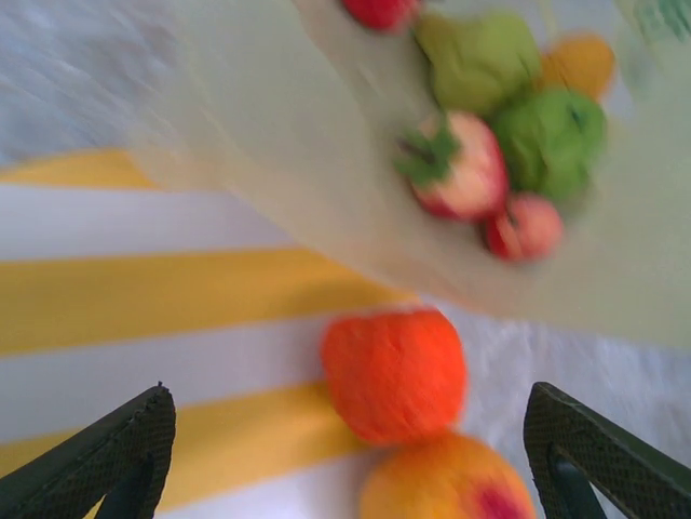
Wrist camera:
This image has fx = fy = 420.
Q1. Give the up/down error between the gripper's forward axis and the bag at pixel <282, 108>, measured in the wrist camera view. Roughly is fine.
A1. up: 4 cm

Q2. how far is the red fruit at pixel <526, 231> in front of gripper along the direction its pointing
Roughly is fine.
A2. roughly 16 cm

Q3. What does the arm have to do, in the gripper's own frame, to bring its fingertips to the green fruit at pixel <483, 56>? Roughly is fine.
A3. right: 8 cm, up: 7 cm, forward: 21 cm

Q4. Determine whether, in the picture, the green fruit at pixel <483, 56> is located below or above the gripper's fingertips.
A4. above

